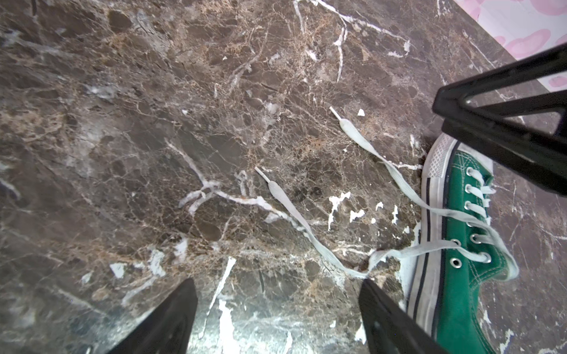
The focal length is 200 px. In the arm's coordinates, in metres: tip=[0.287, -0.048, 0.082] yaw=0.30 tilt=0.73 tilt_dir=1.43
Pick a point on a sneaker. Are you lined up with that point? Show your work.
Sneaker: pixel (449, 277)
Going straight down, the gripper lands at: (240, 259)
Error right in the image ≈ 0.200 m
Error up in the image ≈ -0.023 m
Image right, in the arm's axes = (cos(yaw), sin(yaw)) = (cos(0.30), sin(0.30)) = (0.955, 0.296)
Image up, in the arm's axes = (-sin(yaw), cos(yaw)) = (-0.296, 0.955)
Move = error right × image right + error up × image up = 0.200 × (0.955, 0.296) + (-0.023) × (-0.296, 0.955) = (0.198, 0.037) m
Target = tip + move = (0.287, -0.048) + (0.198, 0.037) = (0.485, -0.011) m
Length of the move = √(0.198² + 0.037²) = 0.201 m
Lined up (within 0.02 m)? 0.201 ≥ 0.02, so no
